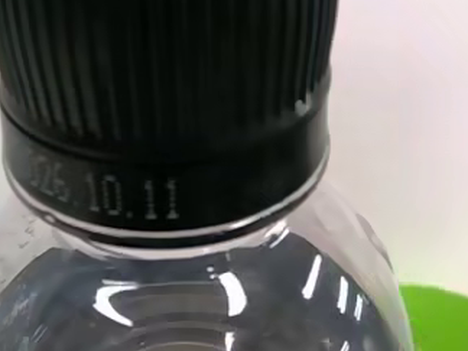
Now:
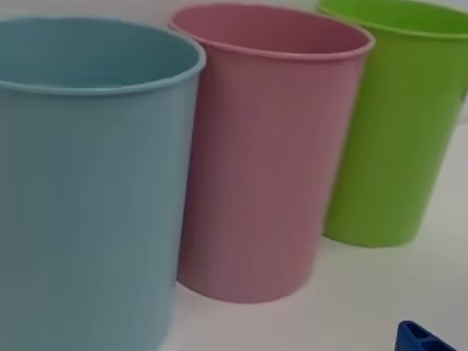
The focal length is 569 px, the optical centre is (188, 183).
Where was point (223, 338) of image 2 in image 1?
out of view
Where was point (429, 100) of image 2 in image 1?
out of view
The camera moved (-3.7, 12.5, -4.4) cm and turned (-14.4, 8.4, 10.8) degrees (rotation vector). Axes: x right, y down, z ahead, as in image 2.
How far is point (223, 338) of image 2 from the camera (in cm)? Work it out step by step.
Same point in image 1: out of view, so can't triangulate
Estimated depth ~ 45.6 cm
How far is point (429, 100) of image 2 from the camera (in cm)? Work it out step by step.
Same point in image 1: out of view, so can't triangulate
Estimated depth ~ 50.9 cm
